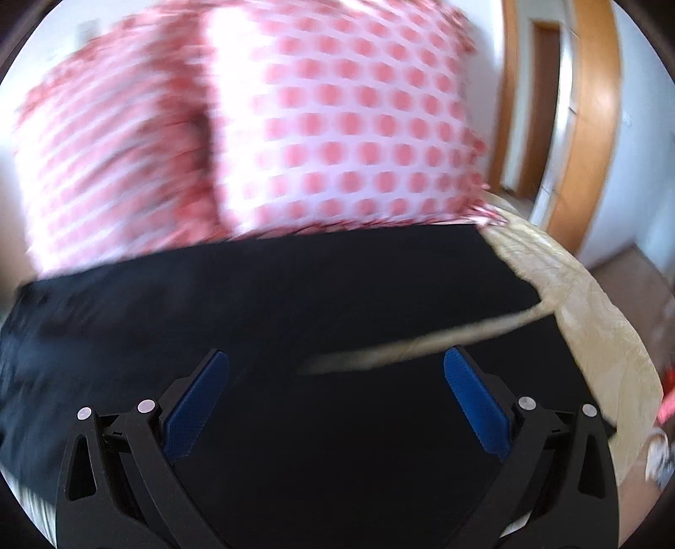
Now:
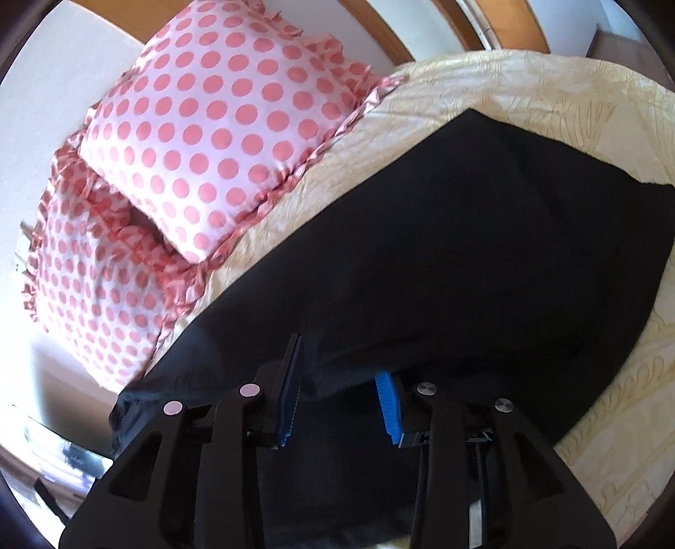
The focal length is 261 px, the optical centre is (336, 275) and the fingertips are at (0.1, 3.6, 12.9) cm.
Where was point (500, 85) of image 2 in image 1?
[568, 297]
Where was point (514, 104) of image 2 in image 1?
[571, 324]
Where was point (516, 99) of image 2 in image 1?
[574, 320]
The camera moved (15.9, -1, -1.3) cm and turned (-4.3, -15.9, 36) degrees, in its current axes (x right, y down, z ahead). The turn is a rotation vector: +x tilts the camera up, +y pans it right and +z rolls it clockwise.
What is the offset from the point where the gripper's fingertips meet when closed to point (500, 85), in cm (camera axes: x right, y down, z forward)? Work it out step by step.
Match in image 1: (568, 297)
Lens distortion: too large to triangulate
Estimated depth ~ 15.9 cm
Right of the camera ~ 15.4 cm
Down from the camera ~ -17.9 cm
From the fingertips = (right, down, depth) - fingertips = (15.4, -17.9, 15.9) - (0.1, 3.6, 12.9) = (15.3, -21.5, 3.0) cm
Is that point where the fingertips would close? no
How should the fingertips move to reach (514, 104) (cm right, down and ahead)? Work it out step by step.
Match in image 1: (571, 324)
Lens distortion: too large to triangulate
Estimated depth ~ 13.8 cm
Right of the camera ~ 14.2 cm
Down from the camera ~ -13.6 cm
From the fingertips = (right, down, depth) - fingertips = (14.2, -13.6, 13.8) - (0.1, 3.6, 12.9) = (14.1, -17.2, 0.9) cm
Is that point where the fingertips would close? no
